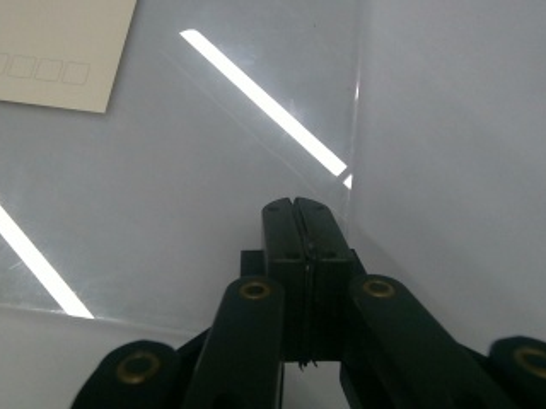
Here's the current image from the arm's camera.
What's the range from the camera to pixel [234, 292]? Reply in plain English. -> Estimated at 0.071m.
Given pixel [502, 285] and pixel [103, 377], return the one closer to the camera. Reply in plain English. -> It looks like pixel [103, 377] is nearer.
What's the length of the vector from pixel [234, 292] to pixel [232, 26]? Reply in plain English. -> About 0.110m apart.
